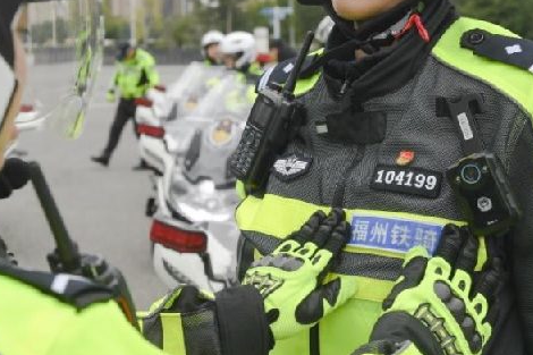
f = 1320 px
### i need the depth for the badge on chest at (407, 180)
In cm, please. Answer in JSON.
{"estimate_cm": 157}

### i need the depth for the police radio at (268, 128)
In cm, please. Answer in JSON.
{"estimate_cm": 173}

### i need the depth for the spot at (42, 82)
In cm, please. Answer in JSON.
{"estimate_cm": 154}

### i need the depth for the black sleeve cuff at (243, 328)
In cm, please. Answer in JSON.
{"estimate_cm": 148}

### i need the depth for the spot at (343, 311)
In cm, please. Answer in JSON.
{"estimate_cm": 158}

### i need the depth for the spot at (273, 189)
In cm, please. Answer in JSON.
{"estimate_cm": 169}

